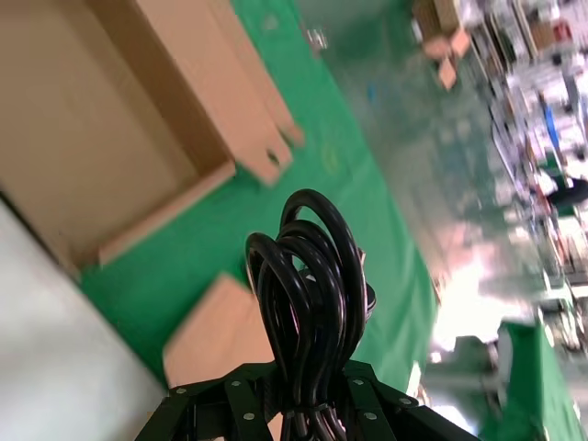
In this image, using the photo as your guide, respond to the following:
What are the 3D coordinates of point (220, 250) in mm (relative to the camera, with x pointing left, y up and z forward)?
(84, -31, 401)

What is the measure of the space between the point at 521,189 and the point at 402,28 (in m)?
3.996

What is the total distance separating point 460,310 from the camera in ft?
10.931

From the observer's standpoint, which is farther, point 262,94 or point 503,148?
point 503,148

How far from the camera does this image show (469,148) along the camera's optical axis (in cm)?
468.9

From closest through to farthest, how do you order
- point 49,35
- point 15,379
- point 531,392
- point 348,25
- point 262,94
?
point 15,379 < point 49,35 < point 262,94 < point 531,392 < point 348,25

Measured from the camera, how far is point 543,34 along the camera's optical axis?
5.285 m

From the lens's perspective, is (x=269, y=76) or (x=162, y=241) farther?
(x=269, y=76)

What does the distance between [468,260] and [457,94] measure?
2.346 metres

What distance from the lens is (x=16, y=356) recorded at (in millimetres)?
245

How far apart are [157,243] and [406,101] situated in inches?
134.13

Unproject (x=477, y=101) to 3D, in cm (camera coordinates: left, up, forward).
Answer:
(-280.3, 187.5, 552.3)

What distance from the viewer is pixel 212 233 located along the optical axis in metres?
0.399

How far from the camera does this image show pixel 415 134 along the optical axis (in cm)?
335.2

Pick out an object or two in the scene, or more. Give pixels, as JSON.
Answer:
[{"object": "coiled cable", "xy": [311, 304]}]

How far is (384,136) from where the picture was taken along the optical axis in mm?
2821

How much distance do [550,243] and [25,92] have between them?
25.570 feet

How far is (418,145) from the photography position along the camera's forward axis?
333.8cm
